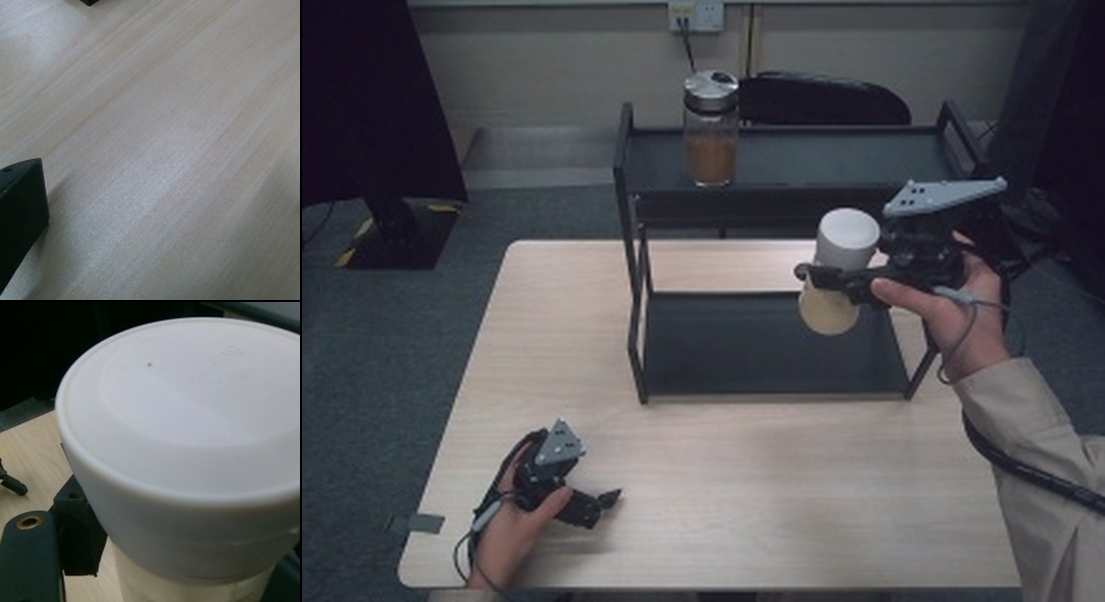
Is the spot at pixel x=244, y=393 nearer the camera than the spot at pixel x=28, y=357, or is it the reverse? Format: JSON Answer: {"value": "spot at pixel x=244, y=393"}
The white lid at x=213, y=415: less than 0.09 m from camera? Format: JSON Answer: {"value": true}
Under 3 m from the camera, the spot at pixel x=43, y=406? Format: JSON Answer: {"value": true}
